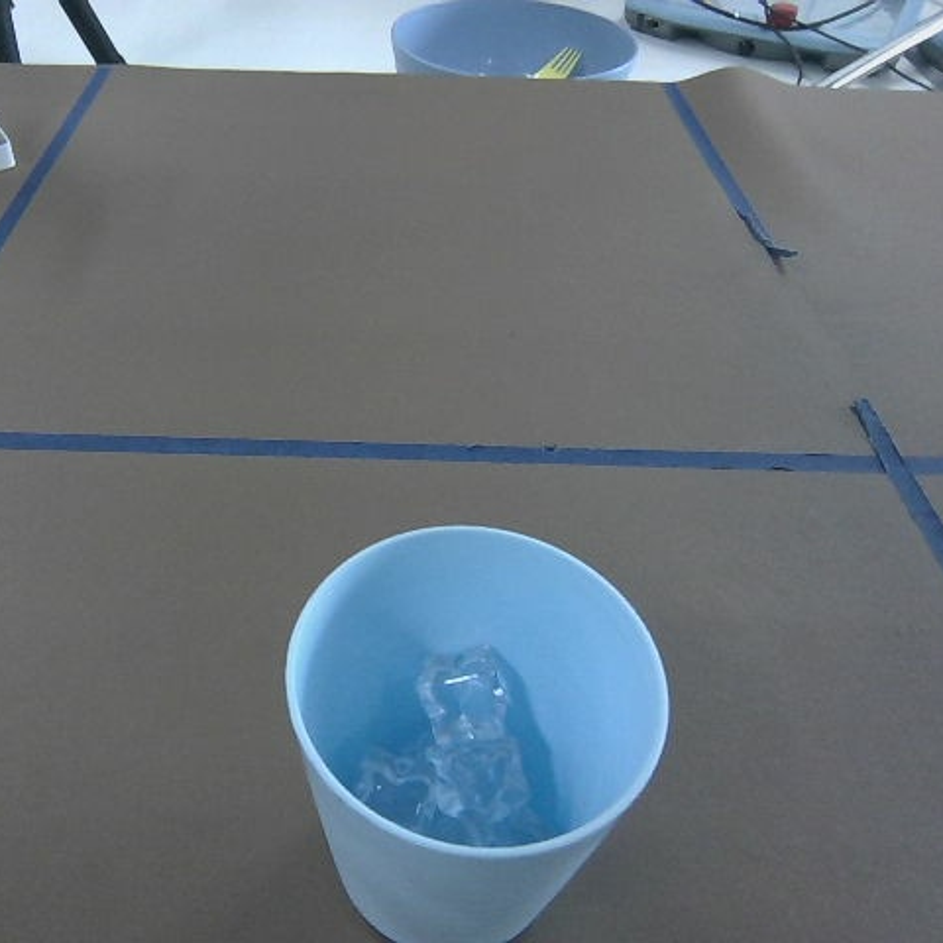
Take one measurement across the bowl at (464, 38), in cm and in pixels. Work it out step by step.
True size ≈ 19.5 cm
Edges: (391, 36), (633, 40)
Size in the image = √((633 - 391)² + (40 - 36)²) = 242 px
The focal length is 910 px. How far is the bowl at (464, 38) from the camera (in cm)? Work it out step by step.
Depth = focal length · true size / size in the image = 910 · 19.5 / 242 = 73.3 cm
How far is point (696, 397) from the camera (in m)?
0.387
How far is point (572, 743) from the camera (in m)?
0.215
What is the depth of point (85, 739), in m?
0.266
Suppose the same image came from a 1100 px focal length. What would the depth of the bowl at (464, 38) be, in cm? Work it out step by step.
Depth = focal length · true size / size in the image = 1100 · 19.5 / 242 = 88.6 cm
